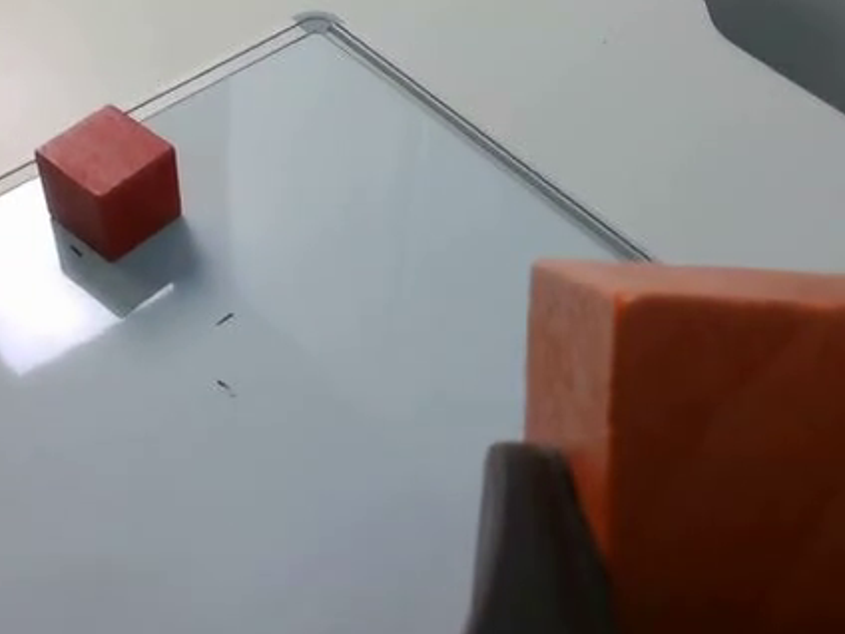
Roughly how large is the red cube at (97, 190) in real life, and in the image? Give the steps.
Physical size ≈ 7.3 cm
Opposite edges: (56, 219), (168, 142)
Size in the image = √((168 - 56)² + (219 - 142)²) = 136 px
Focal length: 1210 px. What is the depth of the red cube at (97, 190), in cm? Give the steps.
Depth = focal length · physical size / size in the image = 1210 · 7.3 / 136 = 64.9 cm
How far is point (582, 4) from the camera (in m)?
0.805
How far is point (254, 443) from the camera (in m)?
0.553
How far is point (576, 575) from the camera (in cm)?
9.0
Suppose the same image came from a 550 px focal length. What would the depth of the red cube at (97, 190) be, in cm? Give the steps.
Depth = focal length · physical size / size in the image = 550 · 7.3 / 136 = 29.5 cm
